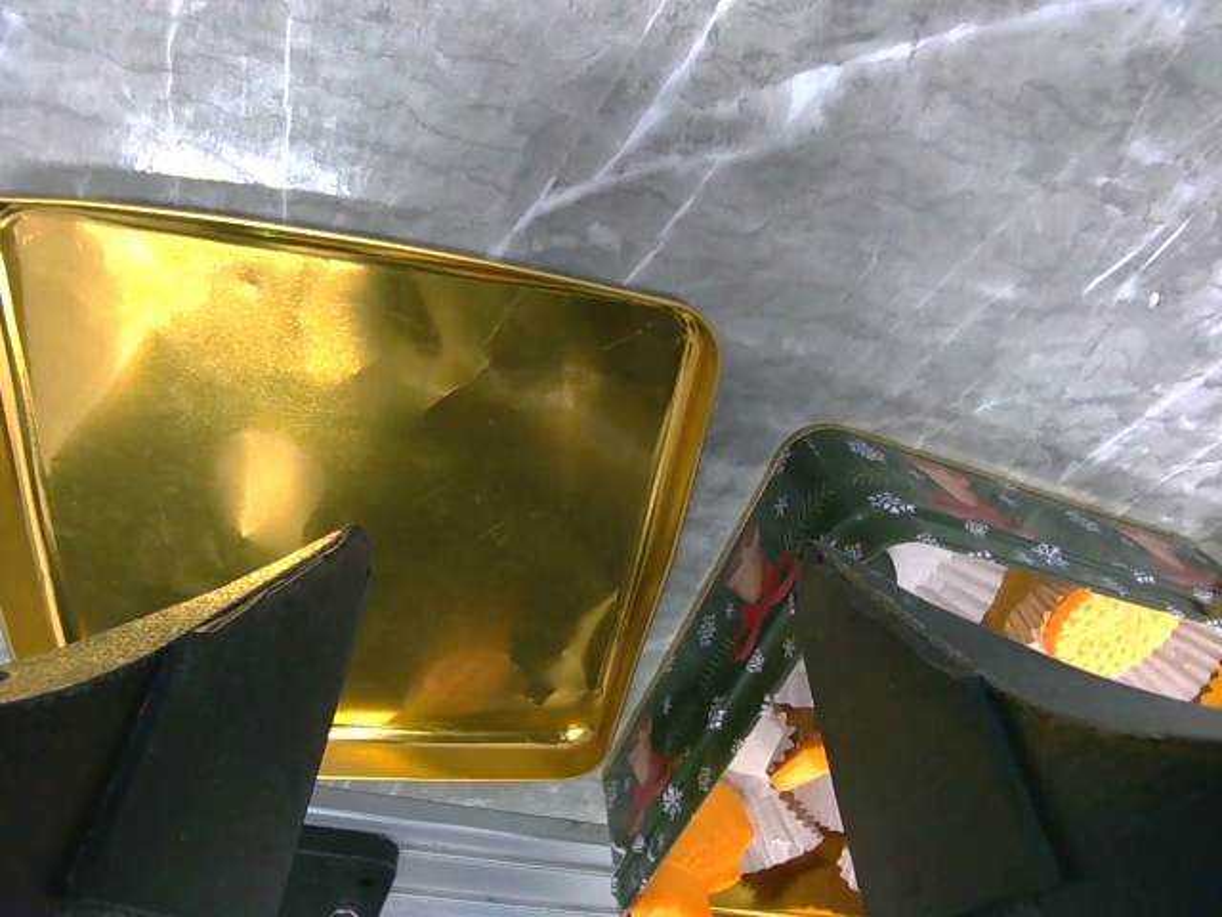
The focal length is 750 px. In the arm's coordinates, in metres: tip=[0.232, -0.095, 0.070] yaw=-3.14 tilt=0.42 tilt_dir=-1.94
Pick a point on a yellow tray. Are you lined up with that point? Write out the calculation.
Yellow tray: pixel (226, 390)
Where the gripper would land: (552, 422)
Error right in the picture ~ -0.083 m
Error up in the picture ~ 0.012 m
Picture right, in the arm's axes = (cos(yaw), sin(yaw)) = (cos(-3.14), sin(-3.14)) = (-1.000, -0.002)
Picture up, in the arm's axes = (-sin(yaw), cos(yaw)) = (0.002, -1.000)
Move = error right * picture right + error up * picture up = -0.083 * (-1.000, -0.002) + 0.012 * (0.002, -1.000) = (0.083, -0.012) m
Goal = tip + move = (0.232, -0.095) + (0.083, -0.012) = (0.315, -0.107) m
Length of the move = sqrt(0.083**2 + (-0.012)**2) = 0.084 m
Lined up (within 0.02 m)? 0.084 >= 0.02, so no
